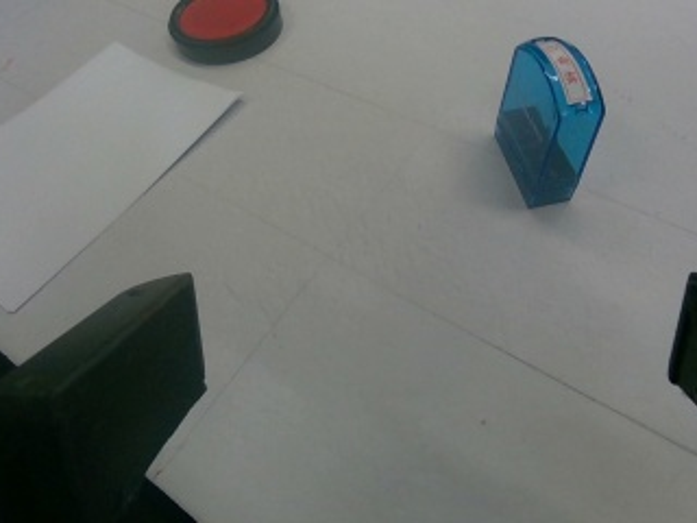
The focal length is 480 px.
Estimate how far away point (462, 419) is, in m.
0.173
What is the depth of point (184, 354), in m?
0.082
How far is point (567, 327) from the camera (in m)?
0.188
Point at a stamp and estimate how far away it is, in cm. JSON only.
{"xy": [549, 120], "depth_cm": 18.0}
